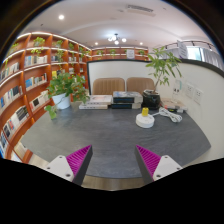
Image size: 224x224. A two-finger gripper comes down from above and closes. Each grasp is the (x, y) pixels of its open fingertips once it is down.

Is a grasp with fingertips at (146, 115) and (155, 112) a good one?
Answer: No

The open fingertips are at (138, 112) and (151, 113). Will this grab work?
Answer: Yes

